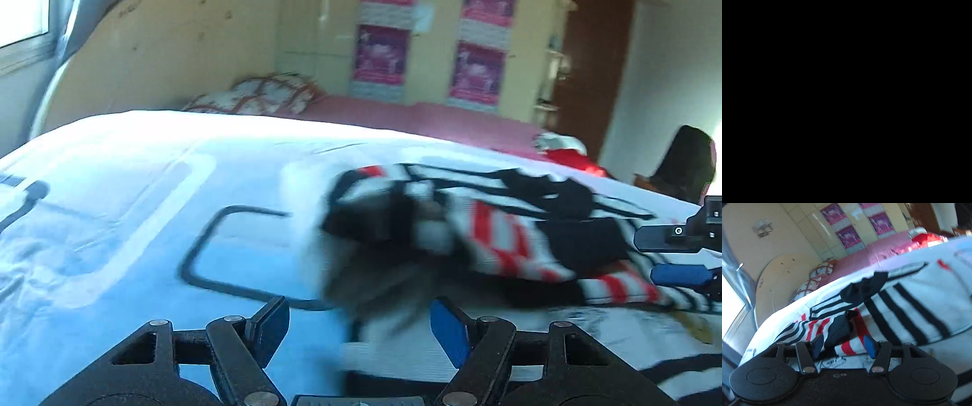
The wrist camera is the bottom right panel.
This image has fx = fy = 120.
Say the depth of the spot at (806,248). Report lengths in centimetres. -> 217.6 centimetres
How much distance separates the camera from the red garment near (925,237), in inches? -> 32.5 inches
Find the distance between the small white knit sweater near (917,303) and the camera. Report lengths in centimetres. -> 18.5 centimetres
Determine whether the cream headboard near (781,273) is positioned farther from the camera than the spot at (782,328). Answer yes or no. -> Yes
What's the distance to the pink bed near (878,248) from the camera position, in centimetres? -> 129.3 centimetres
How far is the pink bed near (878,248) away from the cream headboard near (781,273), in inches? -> 51.9 inches
